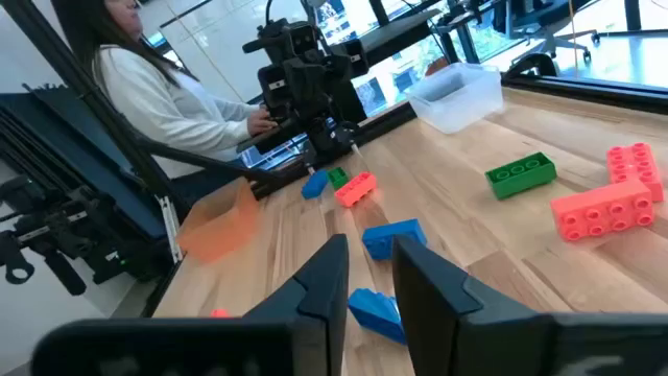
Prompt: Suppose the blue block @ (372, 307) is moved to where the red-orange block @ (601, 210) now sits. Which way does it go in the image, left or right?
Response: right

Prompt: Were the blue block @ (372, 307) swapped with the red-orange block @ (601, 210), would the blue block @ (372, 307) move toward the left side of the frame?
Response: no

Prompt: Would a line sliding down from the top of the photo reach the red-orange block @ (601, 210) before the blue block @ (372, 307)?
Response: yes

